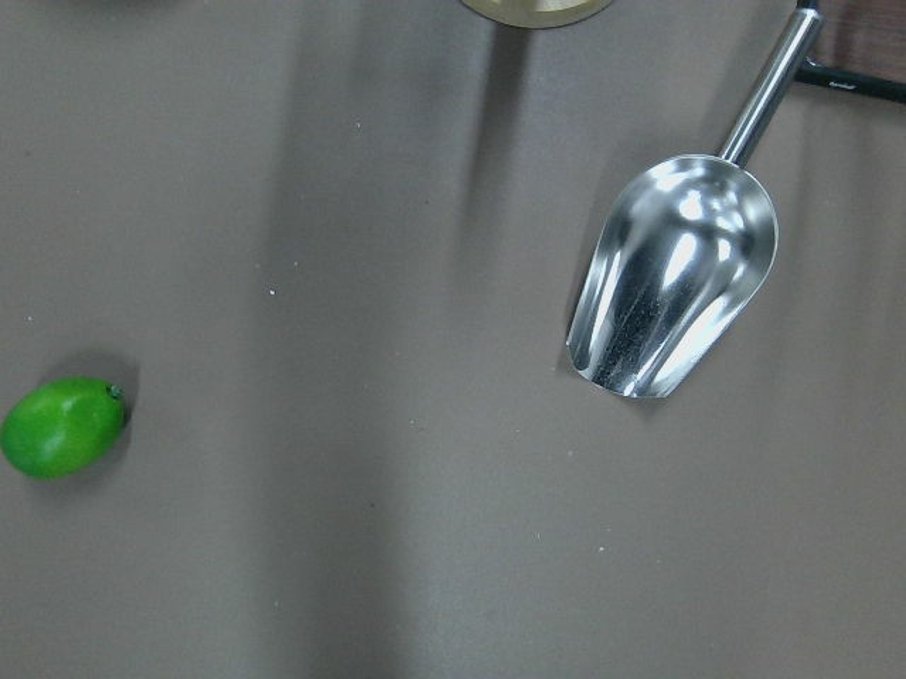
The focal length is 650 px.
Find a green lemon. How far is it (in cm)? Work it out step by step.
Pixel: (62, 427)
Edges: (39, 386), (90, 462)
Span in the image = sqrt((90 - 39)^2 + (462 - 386)^2) = 92 px
True span ≈ 5.3 cm
Distance = focal length * true span / span in the image = 650 * 5.3 / 92 = 37.4 cm
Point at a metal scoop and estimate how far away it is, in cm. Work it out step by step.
Pixel: (675, 275)
Edges: (665, 160), (776, 252)
Span in the image = sqrt((776 - 665)^2 + (252 - 160)^2) = 144 px
True span ≈ 8.5 cm
Distance = focal length * true span / span in the image = 650 * 8.5 / 144 = 38.4 cm
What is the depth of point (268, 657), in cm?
41.4
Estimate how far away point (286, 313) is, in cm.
41.5
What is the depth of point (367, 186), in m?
0.41
